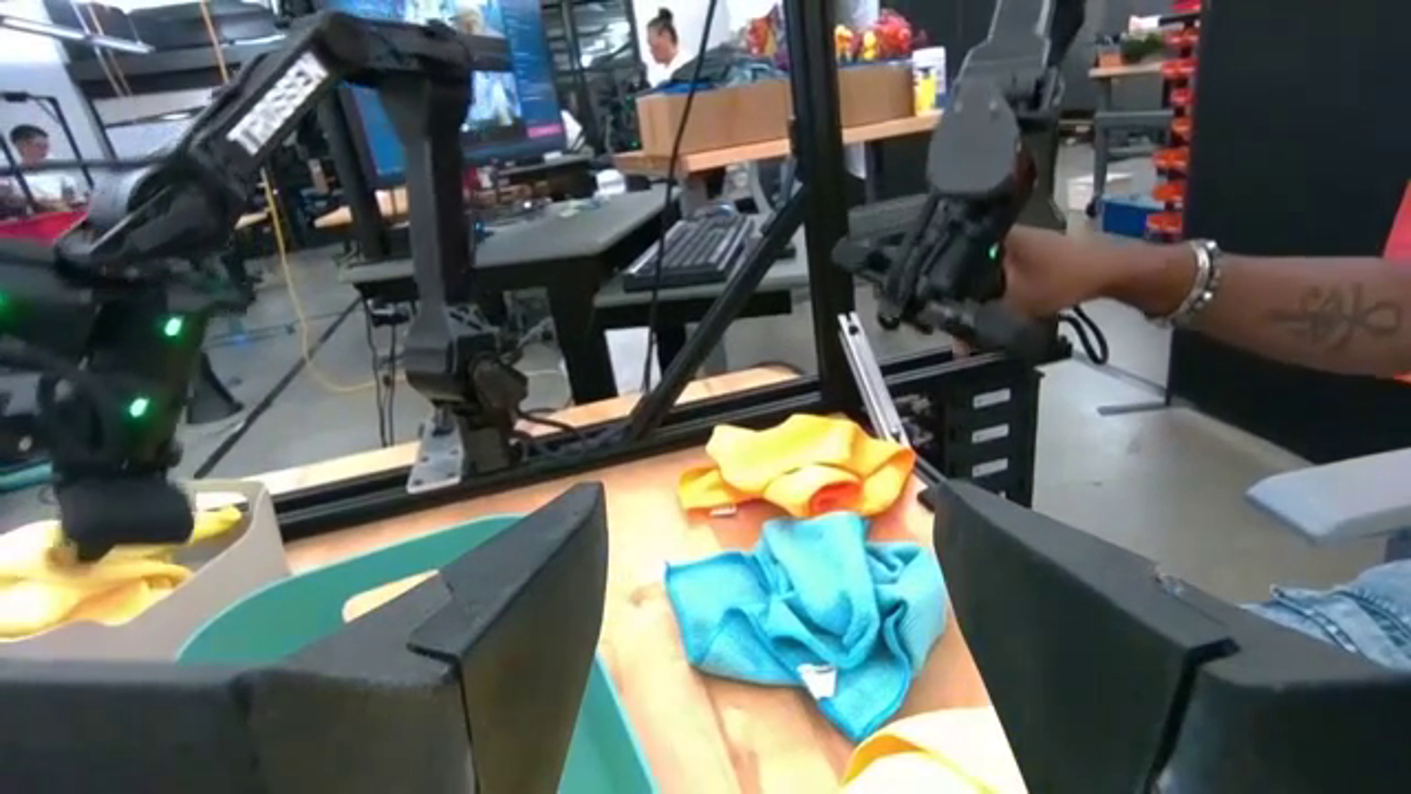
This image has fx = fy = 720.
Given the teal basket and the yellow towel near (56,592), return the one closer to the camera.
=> The teal basket.
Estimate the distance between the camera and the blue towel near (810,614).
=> 0.427 metres.
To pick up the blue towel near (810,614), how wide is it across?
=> 0.121 metres.
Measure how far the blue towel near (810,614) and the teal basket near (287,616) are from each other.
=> 0.289 metres.
